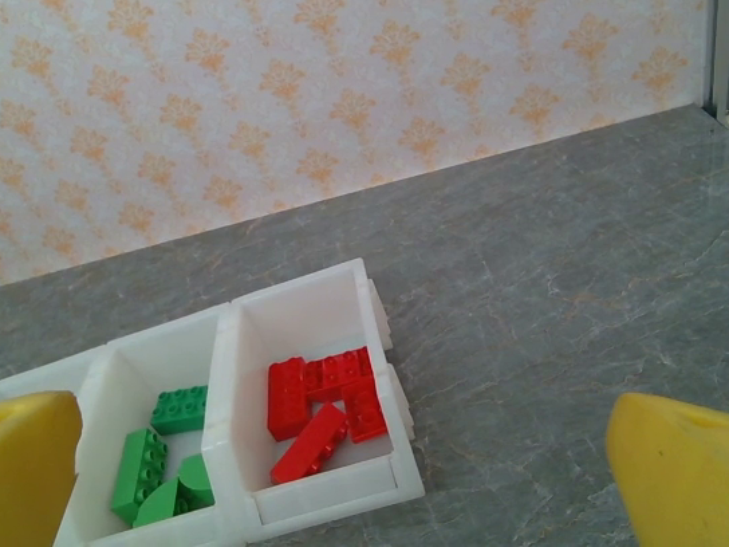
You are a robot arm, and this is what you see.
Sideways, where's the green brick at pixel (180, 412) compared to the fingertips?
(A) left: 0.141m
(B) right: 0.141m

A

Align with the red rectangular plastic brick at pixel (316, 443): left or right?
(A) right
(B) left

B

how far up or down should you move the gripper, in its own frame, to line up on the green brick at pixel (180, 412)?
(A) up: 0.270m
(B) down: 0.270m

B

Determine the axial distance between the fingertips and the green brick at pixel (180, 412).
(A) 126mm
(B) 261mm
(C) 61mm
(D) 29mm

B

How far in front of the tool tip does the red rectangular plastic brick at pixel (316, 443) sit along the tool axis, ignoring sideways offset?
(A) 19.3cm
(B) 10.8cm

A

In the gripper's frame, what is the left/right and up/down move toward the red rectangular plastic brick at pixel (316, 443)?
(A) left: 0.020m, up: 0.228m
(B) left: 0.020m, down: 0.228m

B

